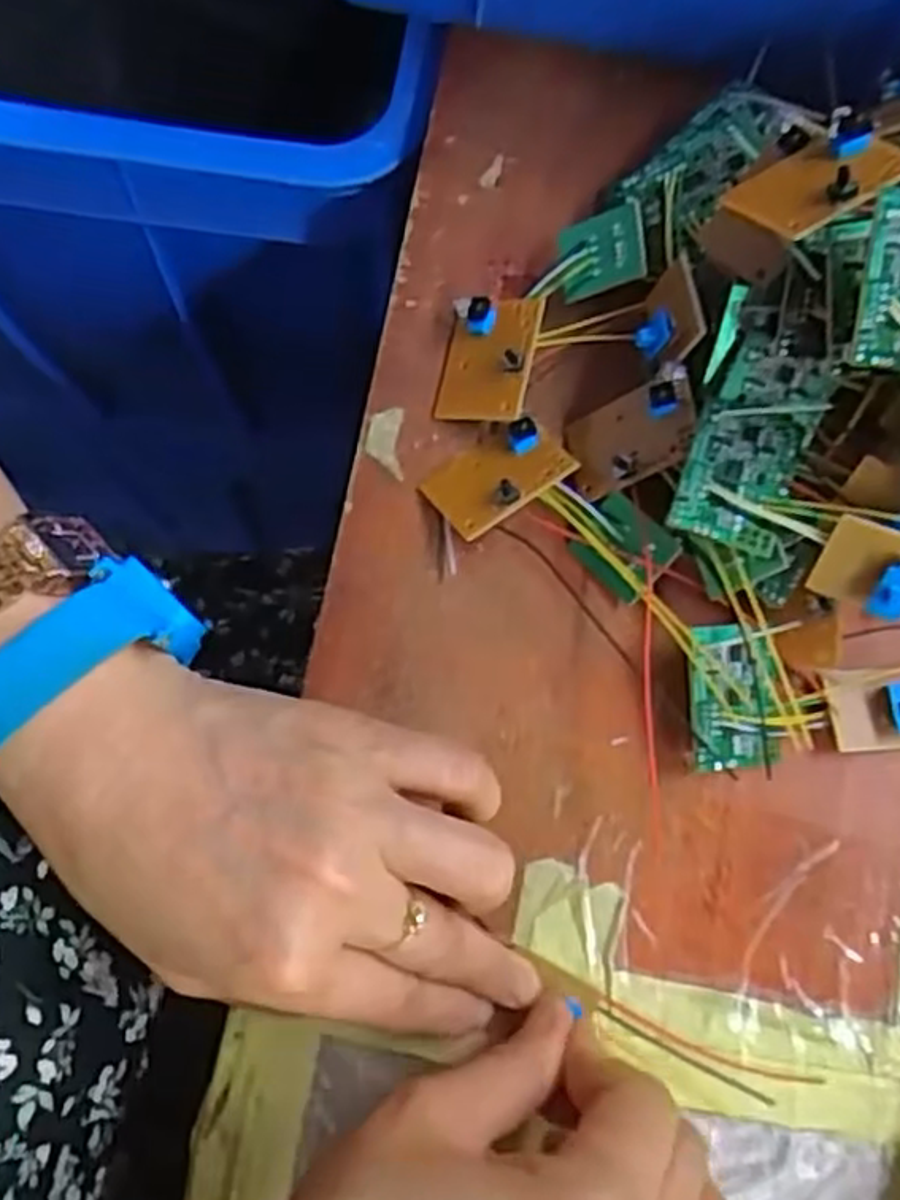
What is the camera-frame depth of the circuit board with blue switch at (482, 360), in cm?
34.5
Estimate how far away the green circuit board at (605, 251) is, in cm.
34.6
